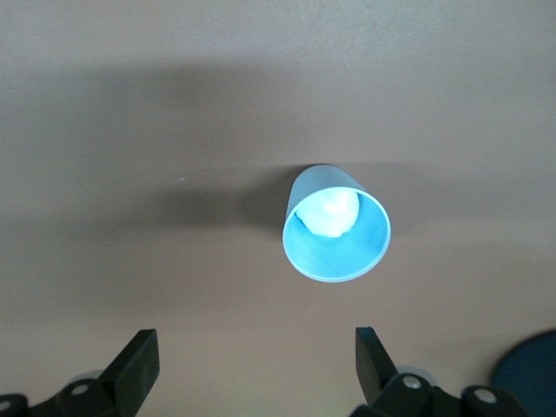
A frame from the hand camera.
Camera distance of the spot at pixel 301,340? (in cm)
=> 39 centimeters
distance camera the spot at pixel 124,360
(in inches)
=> 5 inches
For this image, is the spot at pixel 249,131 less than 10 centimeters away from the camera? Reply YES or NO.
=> NO
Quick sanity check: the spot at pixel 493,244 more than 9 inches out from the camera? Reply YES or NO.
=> YES
